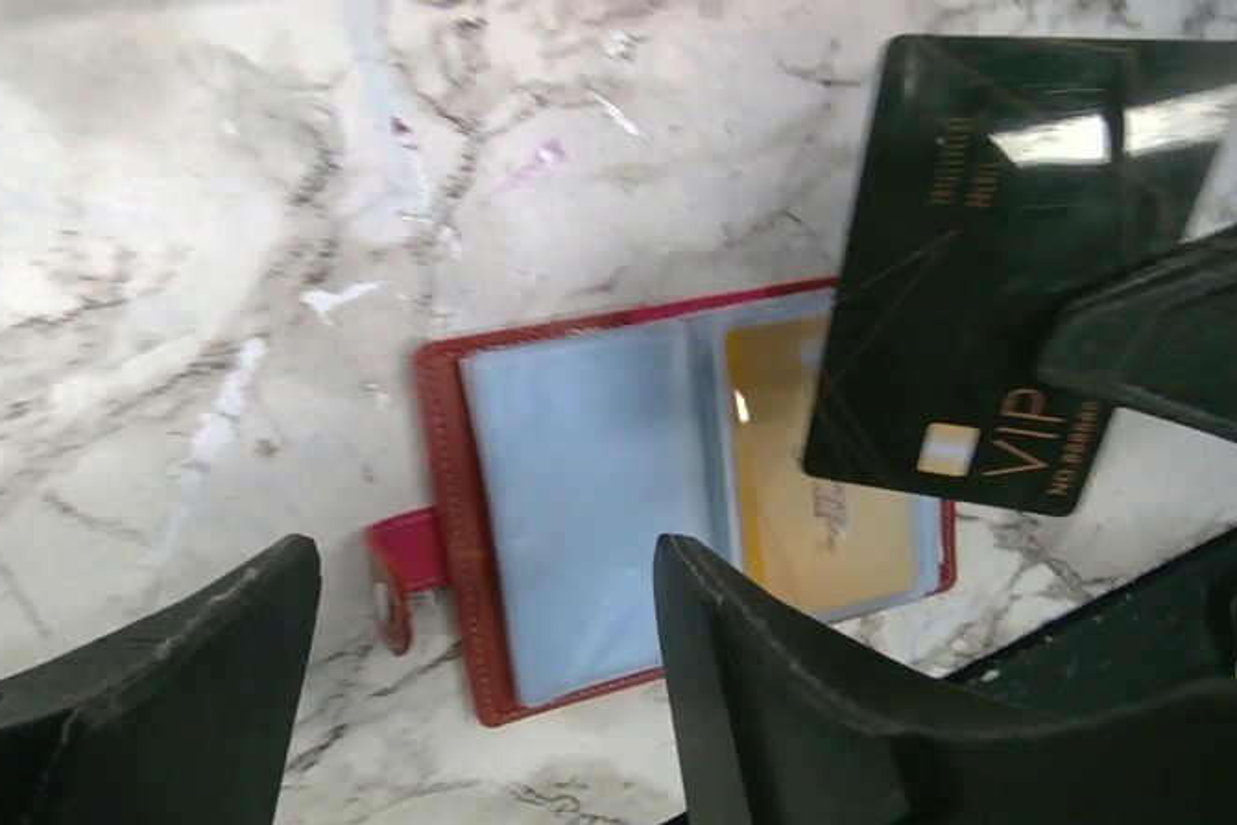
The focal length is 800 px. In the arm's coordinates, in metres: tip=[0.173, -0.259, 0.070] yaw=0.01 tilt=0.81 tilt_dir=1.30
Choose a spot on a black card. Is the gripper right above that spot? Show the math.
Black card: pixel (1045, 139)
Going straight down, the gripper lands at: (434, 503)
Offset right in the picture ≈ 0.089 m
Offset up in the picture ≈ 0.072 m
Picture right, in the arm's axes = (cos(yaw), sin(yaw)) = (cos(0.01), sin(0.01)) = (1.000, 0.010)
Picture up, in the arm's axes = (-sin(yaw), cos(yaw)) = (-0.010, 1.000)
Move = offset right × picture right + offset up × picture up = 0.089 × (1.000, 0.010) + 0.072 × (-0.010, 1.000) = (0.088, 0.073) m
New position = tip + move = (0.173, -0.259) + (0.088, 0.073) = (0.261, -0.186) m
Length of the move = √(0.088² + 0.073²) = 0.114 m
Lined up (within 0.02 m)? 0.114 ≥ 0.02, so no
